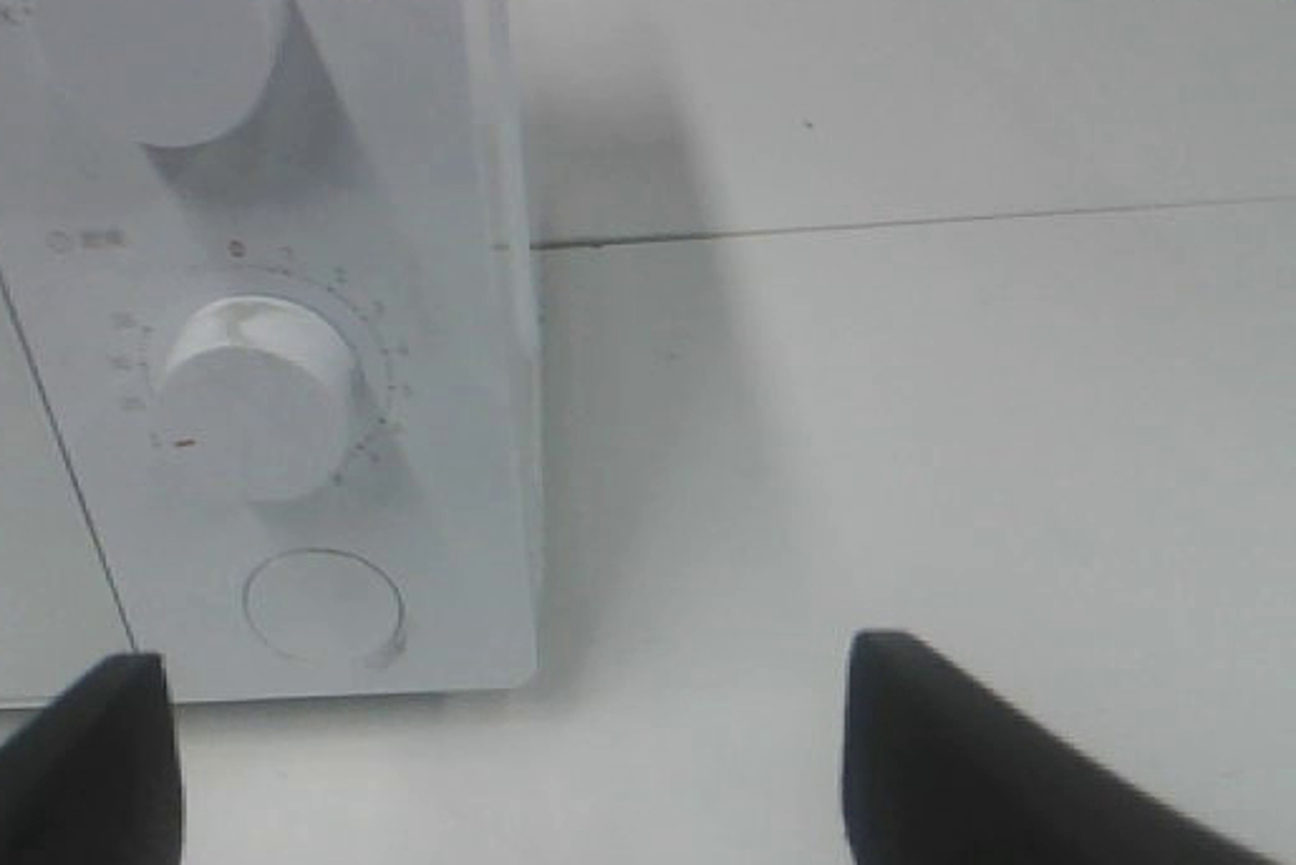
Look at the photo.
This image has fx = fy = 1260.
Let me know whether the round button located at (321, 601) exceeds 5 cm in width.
no
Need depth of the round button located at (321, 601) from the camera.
0.281 m
